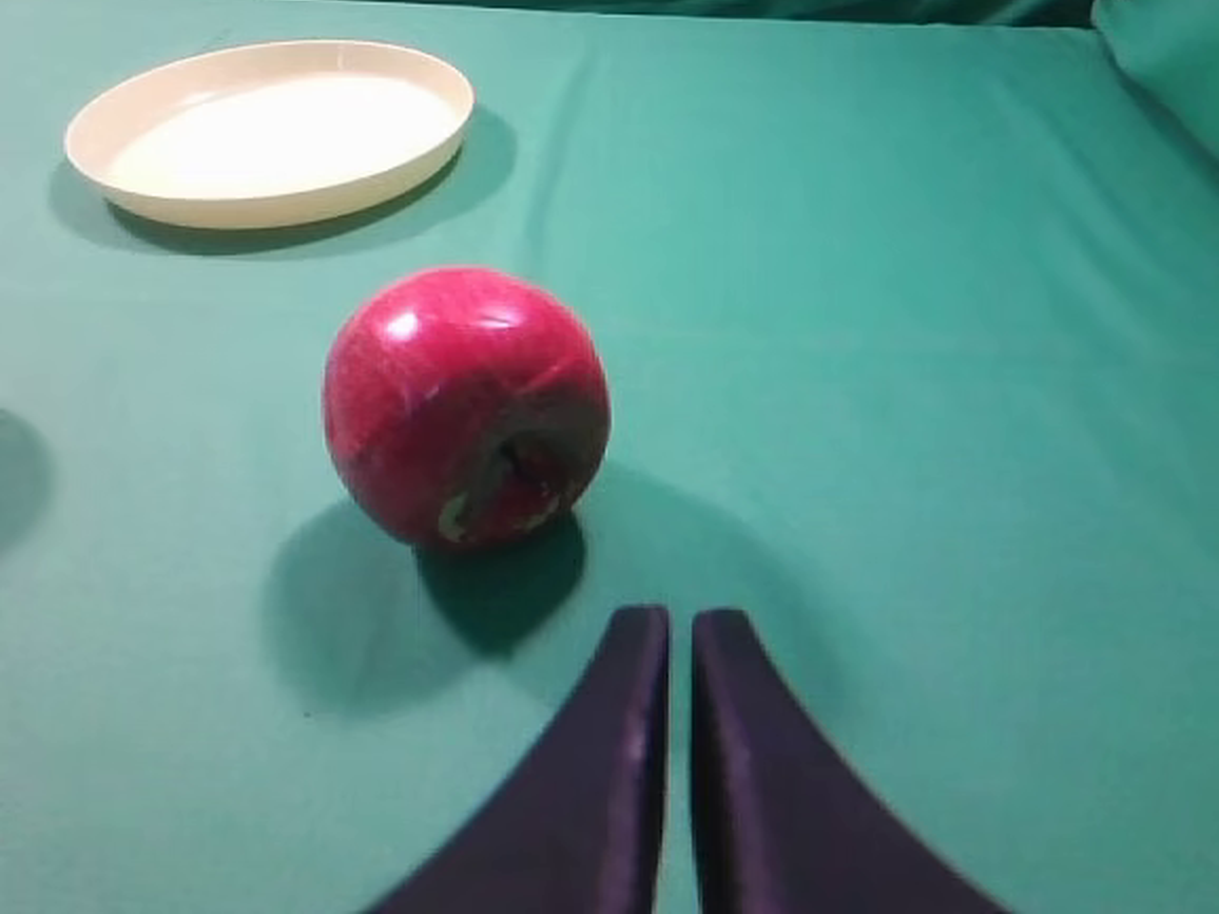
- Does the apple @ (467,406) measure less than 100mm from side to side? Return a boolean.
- True
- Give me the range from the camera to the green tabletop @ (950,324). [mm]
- 404mm
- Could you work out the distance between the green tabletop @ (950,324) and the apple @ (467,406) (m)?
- 0.216m
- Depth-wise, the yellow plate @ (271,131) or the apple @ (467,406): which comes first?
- The apple
